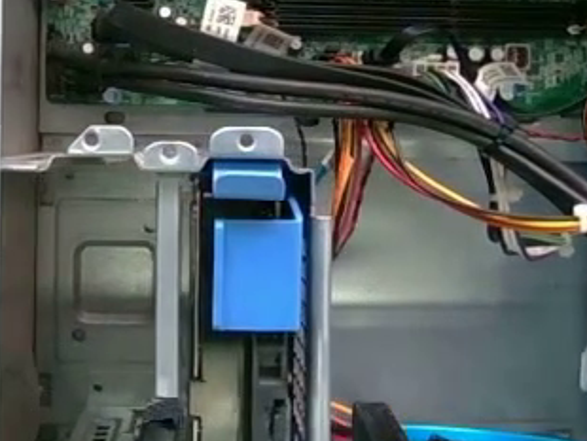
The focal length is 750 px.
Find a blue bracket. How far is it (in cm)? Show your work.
Pixel: (256, 252)
Endpoints: (257, 161), (257, 332)
Span in pixels = 332 − 161 = 171 px
True span ≈ 4.0 cm
Depth = focal length × true span / span in pixels = 750 × 4.0 / 171 = 17.5 cm
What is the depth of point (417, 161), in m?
0.334
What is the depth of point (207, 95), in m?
0.248
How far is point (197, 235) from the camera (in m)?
0.181
